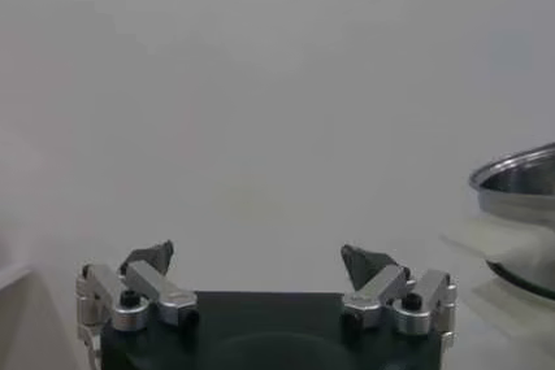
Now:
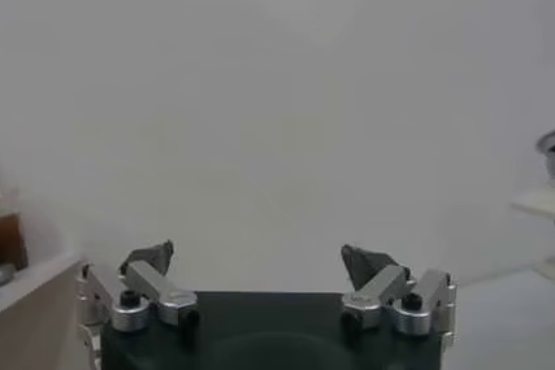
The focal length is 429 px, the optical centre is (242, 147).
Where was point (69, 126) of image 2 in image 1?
[22, 135]
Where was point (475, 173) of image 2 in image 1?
[421, 197]
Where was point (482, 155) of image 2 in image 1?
[429, 180]
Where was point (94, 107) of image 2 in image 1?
[49, 117]
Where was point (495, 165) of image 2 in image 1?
[441, 190]
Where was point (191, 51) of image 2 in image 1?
[151, 65]
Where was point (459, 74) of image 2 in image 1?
[409, 101]
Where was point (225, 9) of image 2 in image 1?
[186, 26]
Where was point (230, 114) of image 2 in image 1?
[187, 131]
